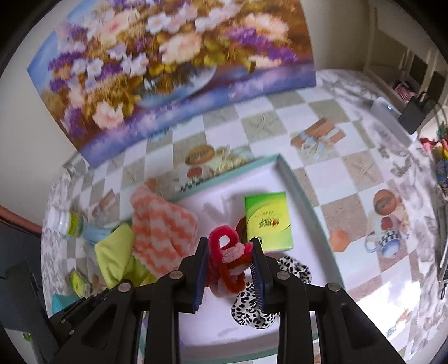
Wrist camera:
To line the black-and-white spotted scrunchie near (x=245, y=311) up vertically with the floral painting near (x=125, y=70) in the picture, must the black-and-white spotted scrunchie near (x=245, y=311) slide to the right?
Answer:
no
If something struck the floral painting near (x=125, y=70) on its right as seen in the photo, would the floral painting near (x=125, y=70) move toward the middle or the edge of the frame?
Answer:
the edge
